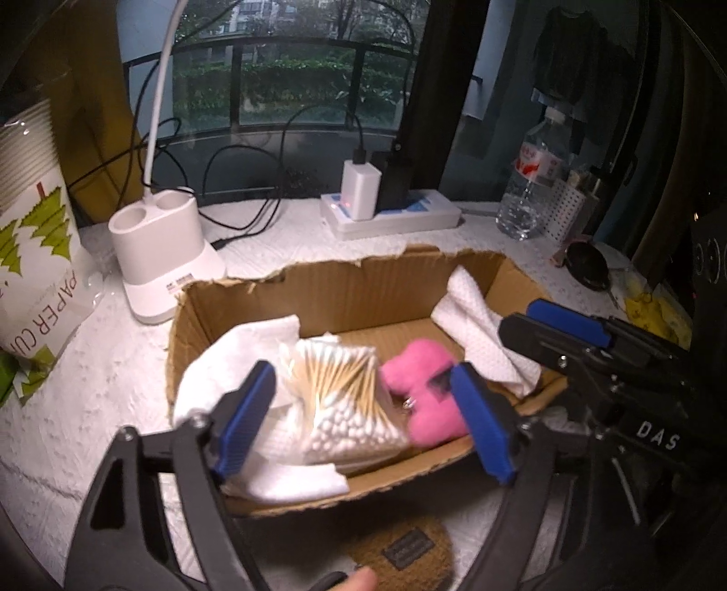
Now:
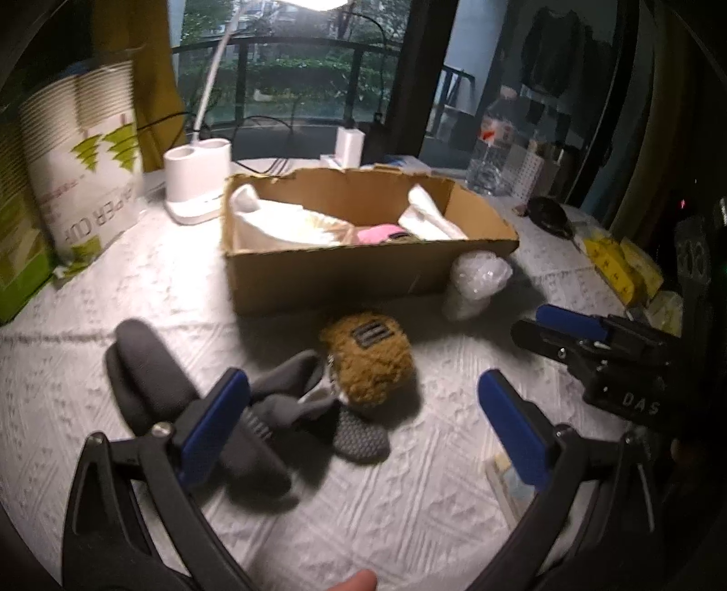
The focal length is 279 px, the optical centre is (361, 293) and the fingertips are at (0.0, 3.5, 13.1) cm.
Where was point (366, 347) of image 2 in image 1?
[402, 568]
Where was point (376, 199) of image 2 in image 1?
[404, 292]
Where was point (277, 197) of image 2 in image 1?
[260, 309]
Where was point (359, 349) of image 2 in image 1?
[393, 570]
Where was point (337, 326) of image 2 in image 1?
[365, 545]
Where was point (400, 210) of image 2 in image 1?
[435, 300]
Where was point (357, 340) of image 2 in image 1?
[390, 560]
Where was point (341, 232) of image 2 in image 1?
[358, 378]
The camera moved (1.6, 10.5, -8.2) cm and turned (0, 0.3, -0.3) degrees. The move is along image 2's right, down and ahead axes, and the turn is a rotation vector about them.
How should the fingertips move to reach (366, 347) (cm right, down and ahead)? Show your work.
In image 1: (402, 568)
Lens distortion: too large to triangulate
Depth by eye ≈ 16.8 cm
Right of the camera = (x − centre x) × depth / focal length = (366 − 361) × 16.8 / 279 = 0.3 cm
Down from the camera = (y − centre y) × depth / focal length = (347 − 293) × 16.8 / 279 = 3.3 cm
From the fingertips = (right, down, depth) − fingertips = (0.3, 3.3, 16.8) − (0.0, 3.5, 13.1) = (0.3, -0.2, 3.7) cm
Between the fingers? no
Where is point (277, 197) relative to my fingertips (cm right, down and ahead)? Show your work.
In image 1: (260, 309)
Lens distortion: too large to triangulate
Depth by eye ≈ 25.5 cm
Right of the camera ≈ -8.3 cm
Down from the camera ≈ -9.5 cm
From the fingertips = (right, down, depth) − fingertips = (-8.3, -9.5, 25.5) − (0.0, 3.5, 13.1) = (-8.3, -13.0, 12.4) cm
Between the fingers? no
